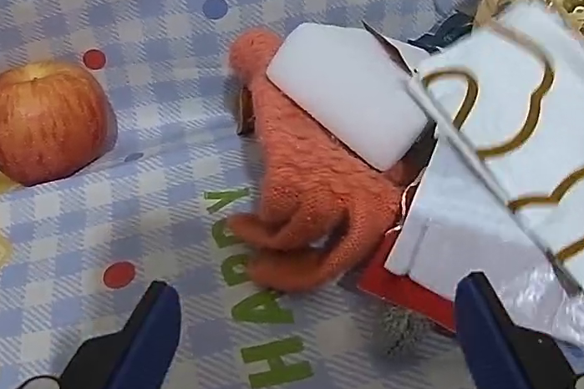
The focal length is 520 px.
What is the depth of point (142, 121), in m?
0.331
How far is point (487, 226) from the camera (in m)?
0.175
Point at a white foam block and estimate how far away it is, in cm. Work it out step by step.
Location: (333, 72)
Edge pixels: (290, 33), (416, 138)
Size in pixels = sqrt((416 - 290)^2 + (138 - 33)^2) = 164 px
True size ≈ 7.0 cm
Distance = focal length * true size / size in pixels = 520 * 7.0 / 164 = 22.2 cm
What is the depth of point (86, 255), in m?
0.226
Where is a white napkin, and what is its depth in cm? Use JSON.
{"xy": [537, 109], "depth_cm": 18.9}
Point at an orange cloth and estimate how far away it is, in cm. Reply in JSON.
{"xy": [319, 192], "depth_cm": 18.8}
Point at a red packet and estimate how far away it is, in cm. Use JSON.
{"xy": [398, 290], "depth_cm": 16.9}
